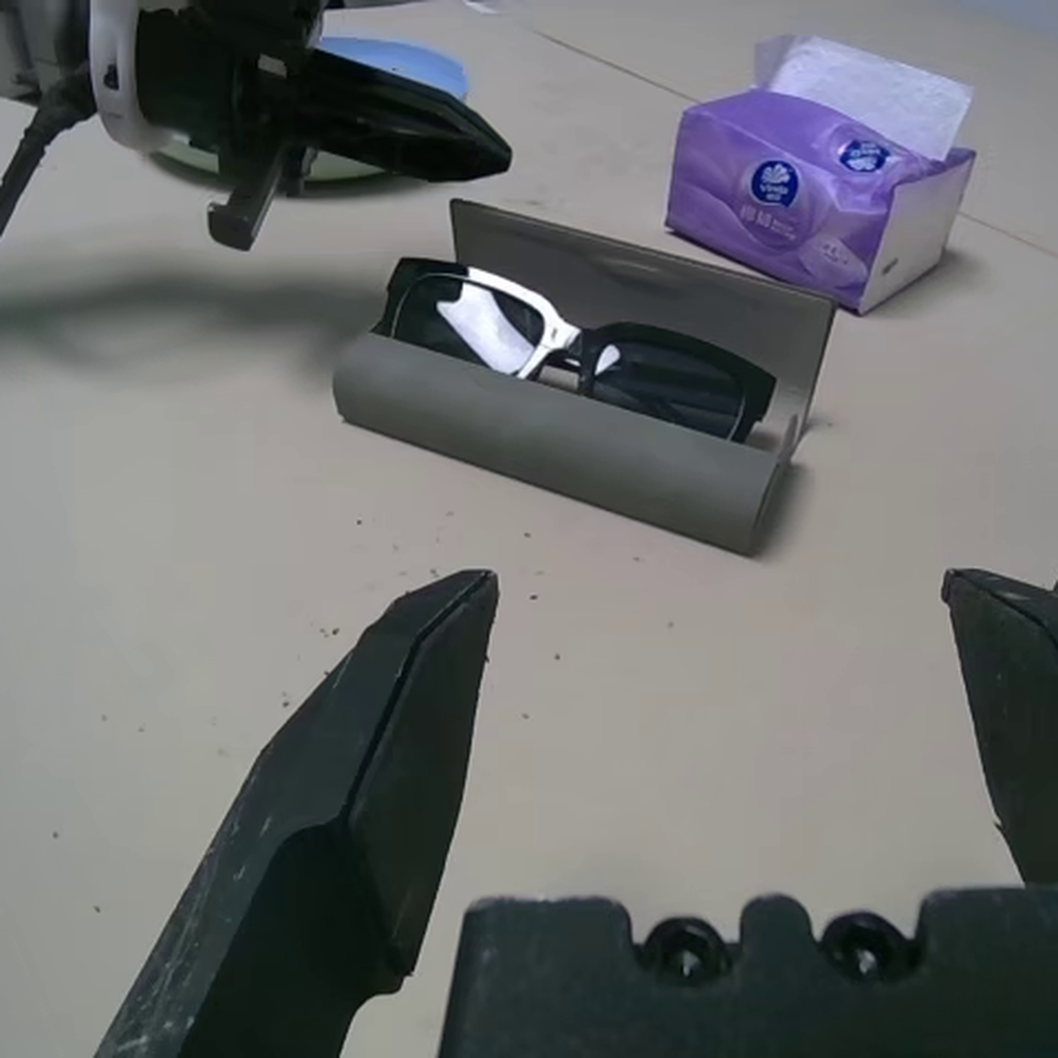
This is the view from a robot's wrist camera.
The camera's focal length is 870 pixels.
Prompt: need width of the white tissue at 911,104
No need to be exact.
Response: 3cm wide.

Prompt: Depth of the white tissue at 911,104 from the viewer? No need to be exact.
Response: It's roughly 39cm from the lens.

